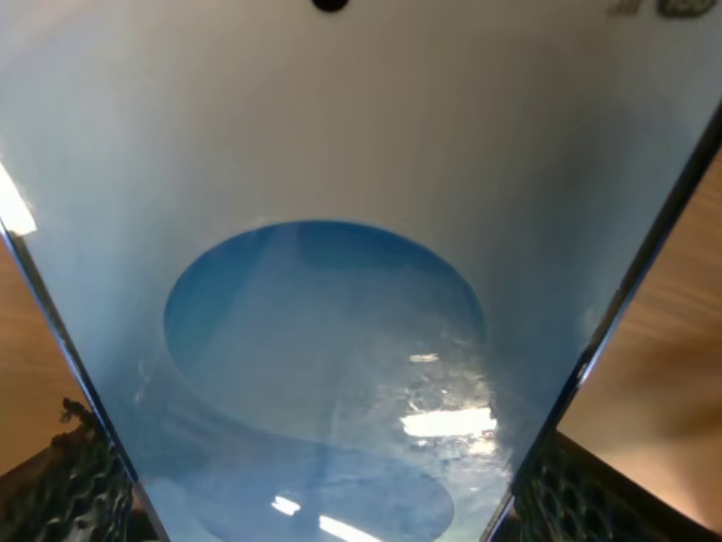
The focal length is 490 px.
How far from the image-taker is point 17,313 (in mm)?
176

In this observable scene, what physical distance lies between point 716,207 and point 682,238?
16 mm

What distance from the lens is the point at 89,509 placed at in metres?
0.084

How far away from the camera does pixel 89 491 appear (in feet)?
0.277

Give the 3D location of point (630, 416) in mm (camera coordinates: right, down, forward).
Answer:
(179, 96, 332)

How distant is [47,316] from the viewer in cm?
17.9

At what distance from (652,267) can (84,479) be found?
20.8 cm

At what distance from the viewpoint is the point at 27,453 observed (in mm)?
273

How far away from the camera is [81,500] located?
0.082 meters

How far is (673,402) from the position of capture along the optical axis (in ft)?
1.052

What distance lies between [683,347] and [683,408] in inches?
3.93

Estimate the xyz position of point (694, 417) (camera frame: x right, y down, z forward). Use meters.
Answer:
(0.230, 0.101, 0.348)

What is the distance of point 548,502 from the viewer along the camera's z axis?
0.091 meters

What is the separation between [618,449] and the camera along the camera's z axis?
38.6 cm

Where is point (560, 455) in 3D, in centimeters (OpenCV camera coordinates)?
(3.5, 3.2, 8.7)
